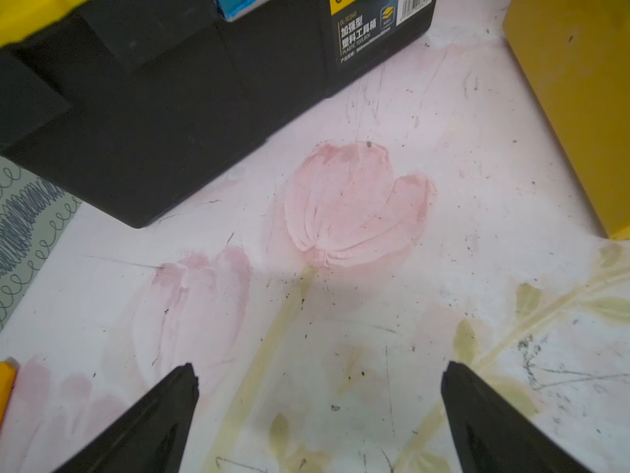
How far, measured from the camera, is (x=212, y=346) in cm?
17.5

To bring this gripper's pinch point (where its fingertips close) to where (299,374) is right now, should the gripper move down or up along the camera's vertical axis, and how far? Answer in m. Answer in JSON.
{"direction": "down", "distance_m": 0.028}

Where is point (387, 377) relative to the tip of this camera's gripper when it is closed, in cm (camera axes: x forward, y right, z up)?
(5.5, 3.9, -2.6)

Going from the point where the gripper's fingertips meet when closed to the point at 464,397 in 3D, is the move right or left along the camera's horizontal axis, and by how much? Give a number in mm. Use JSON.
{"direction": "right", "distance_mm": 45}

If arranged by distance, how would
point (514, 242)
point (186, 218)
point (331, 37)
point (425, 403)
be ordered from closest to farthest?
point (425, 403)
point (514, 242)
point (331, 37)
point (186, 218)

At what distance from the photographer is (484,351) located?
14.7 centimetres

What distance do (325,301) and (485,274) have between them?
0.10 meters

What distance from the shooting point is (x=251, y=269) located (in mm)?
193

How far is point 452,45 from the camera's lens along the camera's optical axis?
24.9 cm

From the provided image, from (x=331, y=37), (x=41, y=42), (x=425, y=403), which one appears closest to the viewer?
(x=41, y=42)

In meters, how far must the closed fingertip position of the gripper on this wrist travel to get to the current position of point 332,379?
0.07

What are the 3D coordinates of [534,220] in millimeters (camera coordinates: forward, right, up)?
(171, 144, 10)

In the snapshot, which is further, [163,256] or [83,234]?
[83,234]

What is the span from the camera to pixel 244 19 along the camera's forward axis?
0.506ft

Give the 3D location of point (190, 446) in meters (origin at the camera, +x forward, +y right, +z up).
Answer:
(0.155, -0.071, -0.112)

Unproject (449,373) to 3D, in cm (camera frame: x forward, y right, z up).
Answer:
(9.3, 4.7, -4.5)

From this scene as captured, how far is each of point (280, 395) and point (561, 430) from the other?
5.64 inches

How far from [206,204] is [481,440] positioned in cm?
21.8

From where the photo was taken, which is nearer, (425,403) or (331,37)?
(425,403)

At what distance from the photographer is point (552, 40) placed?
180mm

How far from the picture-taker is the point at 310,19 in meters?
0.18

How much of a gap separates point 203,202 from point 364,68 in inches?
7.16

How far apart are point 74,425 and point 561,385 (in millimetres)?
282

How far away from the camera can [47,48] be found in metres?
0.11

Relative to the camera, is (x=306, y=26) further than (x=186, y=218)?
No

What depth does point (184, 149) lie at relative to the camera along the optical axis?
0.626 ft

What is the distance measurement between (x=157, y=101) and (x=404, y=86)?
20.0cm
